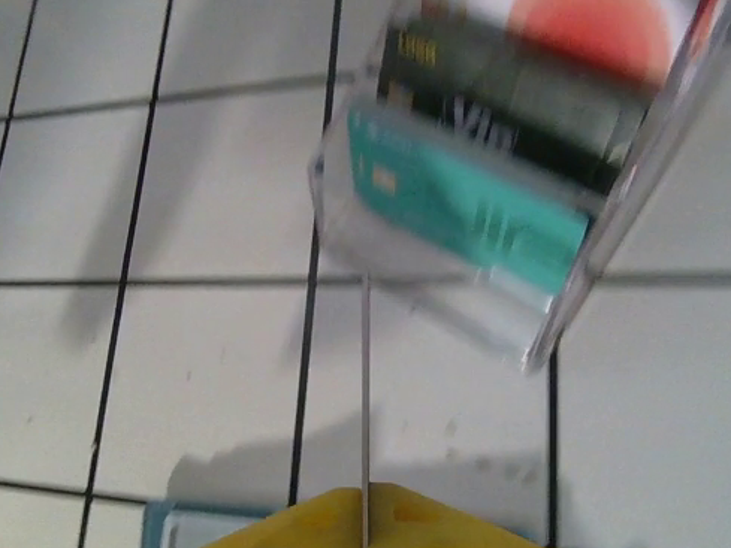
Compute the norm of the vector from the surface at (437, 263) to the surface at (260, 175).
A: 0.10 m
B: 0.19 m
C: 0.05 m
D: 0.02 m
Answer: A
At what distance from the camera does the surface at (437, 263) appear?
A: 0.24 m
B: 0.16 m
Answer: A
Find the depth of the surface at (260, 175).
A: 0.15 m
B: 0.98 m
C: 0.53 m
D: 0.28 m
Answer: D
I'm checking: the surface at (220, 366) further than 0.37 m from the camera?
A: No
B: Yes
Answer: A
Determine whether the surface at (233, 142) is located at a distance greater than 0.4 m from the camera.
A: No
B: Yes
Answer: A
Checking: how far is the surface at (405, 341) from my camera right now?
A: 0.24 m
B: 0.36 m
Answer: A
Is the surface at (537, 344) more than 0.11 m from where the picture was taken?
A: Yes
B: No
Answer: A
